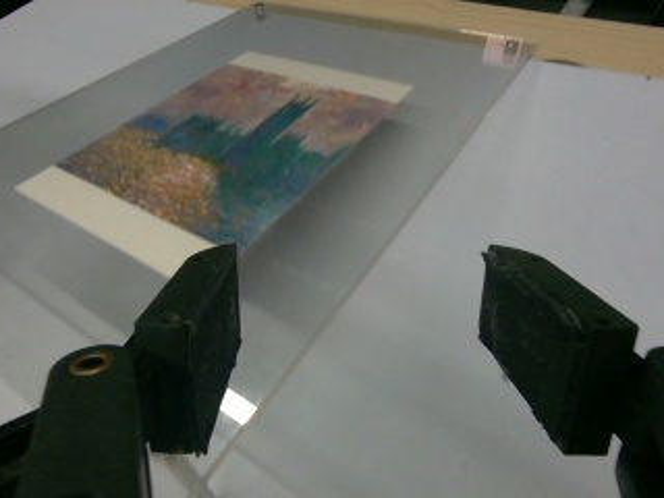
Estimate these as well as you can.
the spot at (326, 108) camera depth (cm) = 25
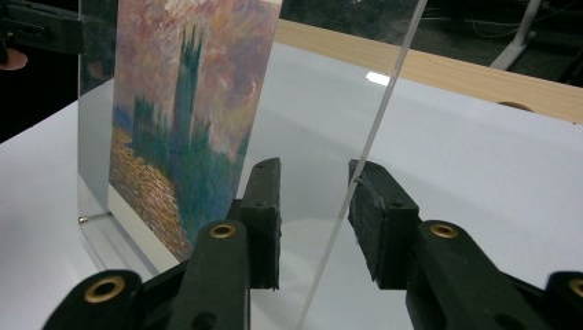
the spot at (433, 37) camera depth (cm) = 159
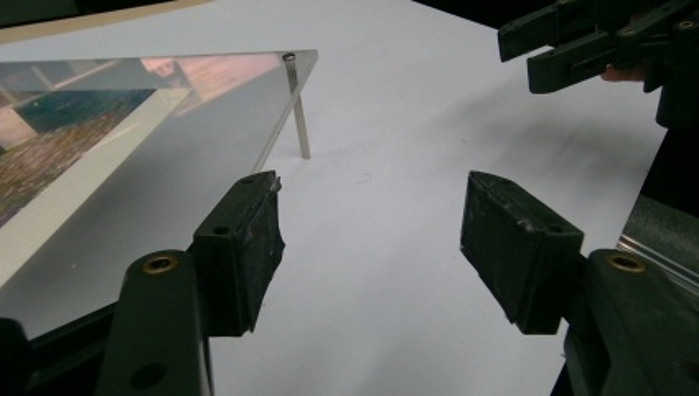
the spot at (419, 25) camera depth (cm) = 48
